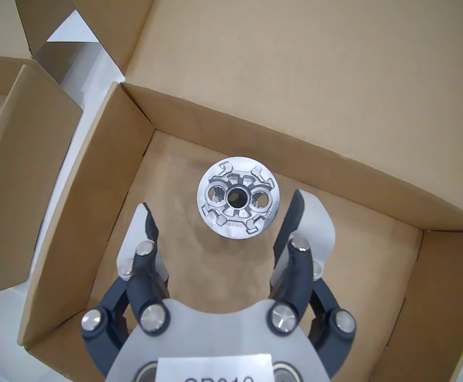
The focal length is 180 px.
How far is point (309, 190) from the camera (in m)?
0.179
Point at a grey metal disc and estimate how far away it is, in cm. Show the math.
Pixel: (238, 202)
Edges: (196, 198), (279, 198)
Size in the image = 279 − 196 = 83 px
Physical size ≈ 5.5 cm
Distance from the camera = focal length × physical size / size in the image = 180 × 5.5 / 83 = 11.9 cm
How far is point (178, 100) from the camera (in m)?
0.122
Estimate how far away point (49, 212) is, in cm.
18.1
